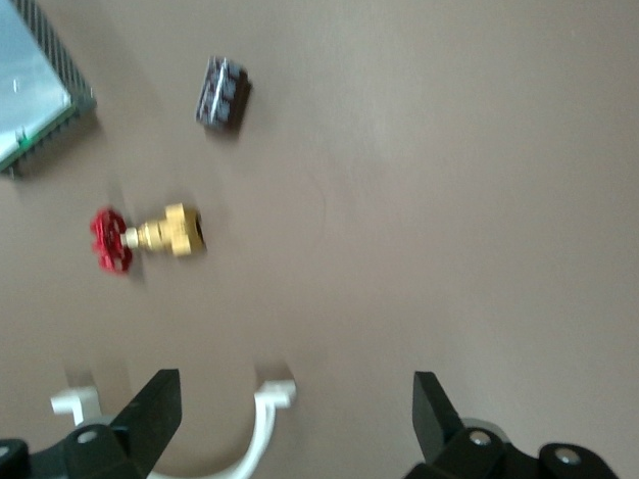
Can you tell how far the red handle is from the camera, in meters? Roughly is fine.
0.30 m
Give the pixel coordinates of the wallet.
can't see any wallet
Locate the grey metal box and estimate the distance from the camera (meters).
<28, 91>, 0.30 m
